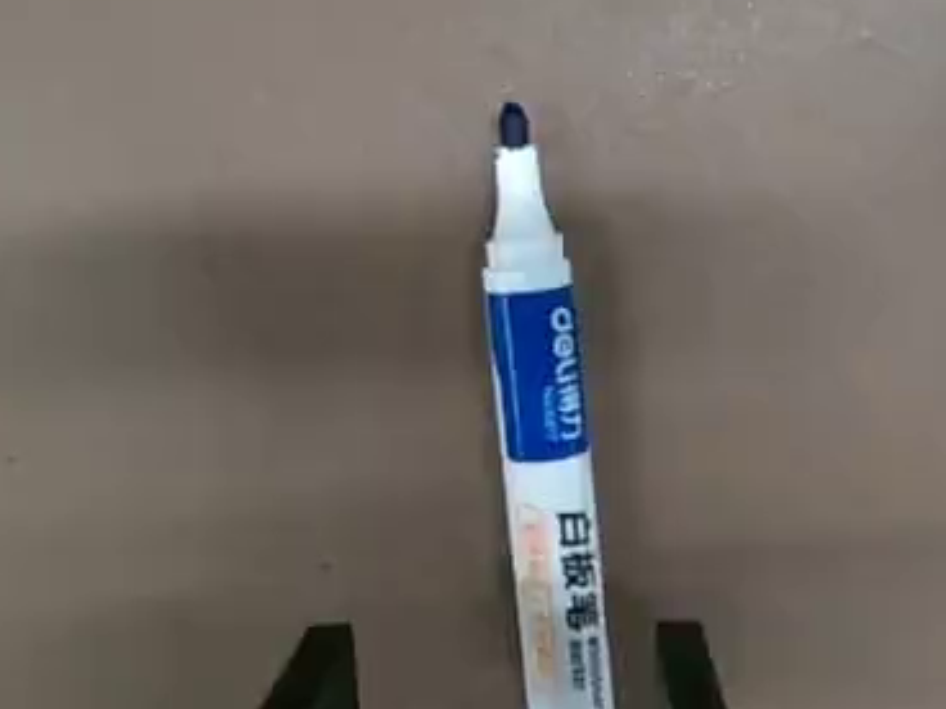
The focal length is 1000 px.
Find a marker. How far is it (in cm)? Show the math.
Pixel: (525, 276)
Edge pixels: (508, 499), (592, 491)
Size in the image = sqrt((592 - 508)^2 + (499 - 491)^2) = 84 px
True size: about 1.4 cm
Depth = focal length * true size / size in the image = 1000 * 1.4 / 84 = 16.7 cm
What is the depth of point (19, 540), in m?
0.181
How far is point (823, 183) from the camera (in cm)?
16.8
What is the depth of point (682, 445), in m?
0.175
